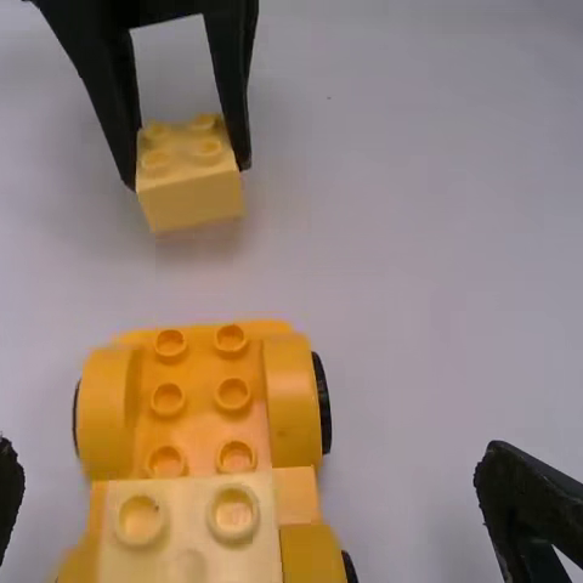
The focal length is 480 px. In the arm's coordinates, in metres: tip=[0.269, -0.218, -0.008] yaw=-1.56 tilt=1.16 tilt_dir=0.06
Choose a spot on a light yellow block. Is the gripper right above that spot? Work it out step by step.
Light yellow block: pixel (191, 535)
Where the gripper would land: (246, 468)
Error right in the image ~ -0.009 m
Error up in the image ~ -0.013 m
Image right, in the arm's axes = (cos(yaw), sin(yaw)) = (cos(-1.56), sin(-1.56)) = (0.011, -1.000)
Image up, in the arm's axes = (-sin(yaw), cos(yaw)) = (1.000, 0.011)
Move = error right * image right + error up * image up = -0.009 * (0.011, -1.000) + (-0.013) * (1.000, 0.011) = (-0.013, 0.009) m
Goal = tip + move = (0.269, -0.218) + (-0.013, 0.009) = (0.256, -0.209) m
Length of the move = sqrt((-0.013)**2 + 0.009**2) = 0.016 m
Lined up (within 0.02 m)? 0.016 < 0.02, so yes
